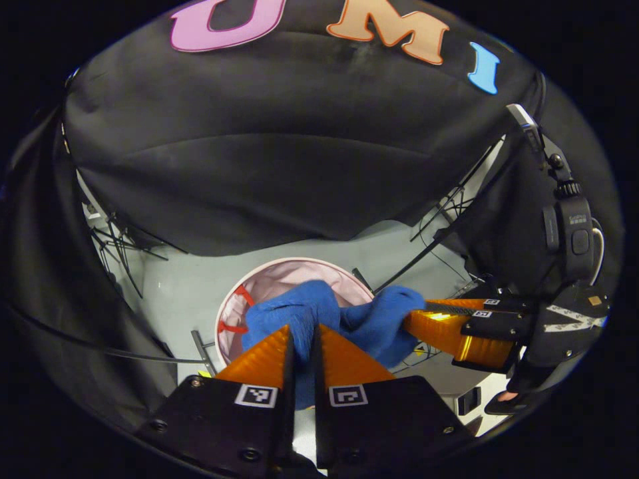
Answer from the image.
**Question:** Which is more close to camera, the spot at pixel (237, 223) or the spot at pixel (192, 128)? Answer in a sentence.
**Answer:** I'd say the spot at pixel (192, 128).

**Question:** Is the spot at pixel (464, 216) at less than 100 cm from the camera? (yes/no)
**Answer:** yes

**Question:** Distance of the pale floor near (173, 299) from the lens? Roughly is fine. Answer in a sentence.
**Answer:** The camera is 77 cm from the pale floor near (173, 299).

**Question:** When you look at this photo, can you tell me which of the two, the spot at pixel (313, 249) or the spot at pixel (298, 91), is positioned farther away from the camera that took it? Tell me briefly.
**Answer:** The spot at pixel (313, 249), by depth.

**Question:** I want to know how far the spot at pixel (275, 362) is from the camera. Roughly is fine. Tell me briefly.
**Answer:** About 9 cm.

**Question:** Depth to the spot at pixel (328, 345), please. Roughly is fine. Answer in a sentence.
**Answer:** The spot at pixel (328, 345) sits about 12 cm away.

